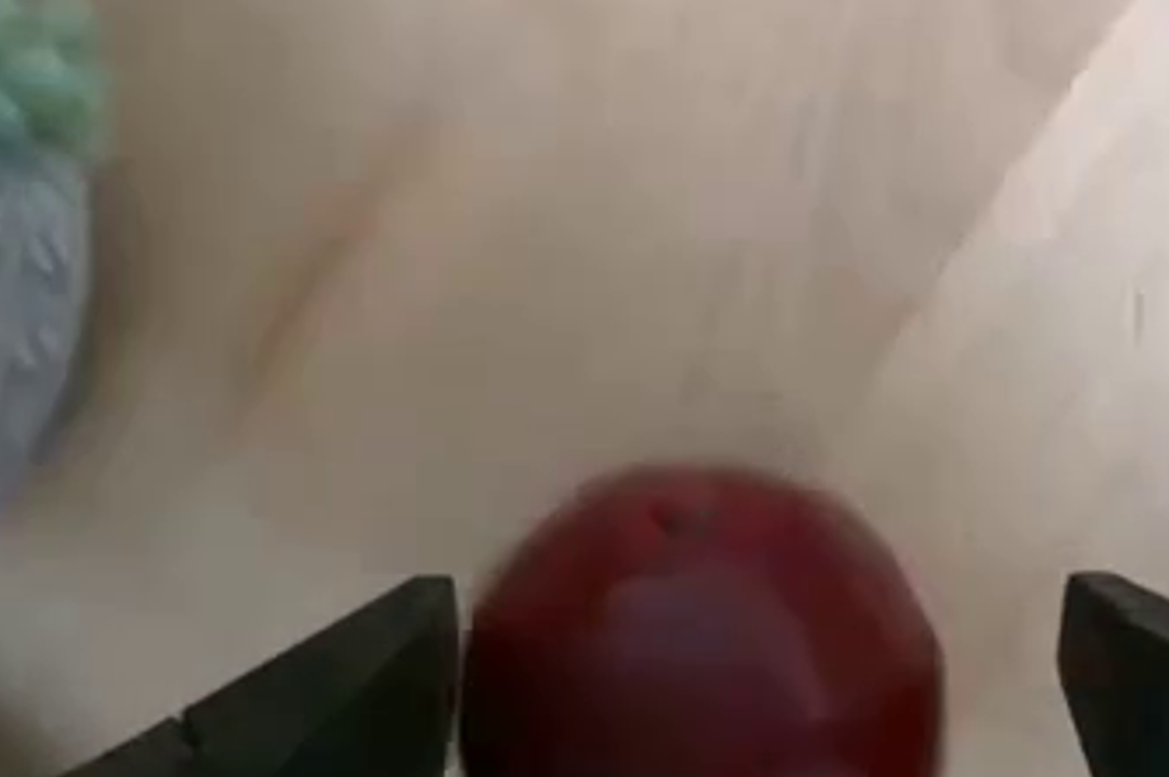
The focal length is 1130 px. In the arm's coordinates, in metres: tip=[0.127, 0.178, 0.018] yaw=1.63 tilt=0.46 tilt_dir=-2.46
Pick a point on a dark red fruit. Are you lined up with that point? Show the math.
Dark red fruit: at (705, 719)
Going straight down, the gripper lands at: (754, 617)
Offset right in the image ≈ -0.001 m
Offset up in the image ≈ -0.006 m
Image right, in the arm's axes = (cos(yaw), sin(yaw)) = (cos(1.63), sin(1.63)) = (-0.059, 0.998)
Image up, in the arm's axes = (-sin(yaw), cos(yaw)) = (-0.998, -0.059)
Move = offset right × image right + offset up × image up = -0.001 × (-0.059, 0.998) + (-0.006) × (-0.998, -0.059) = (0.006, -0.001) m
Target = tip + move = (0.127, 0.178) + (0.006, -0.001) = (0.133, 0.177) m
Length of the move = √(0.006² + (-0.001)²) = 0.006 m
Lined up (within 0.02 m)? 0.006 < 0.02, so yes
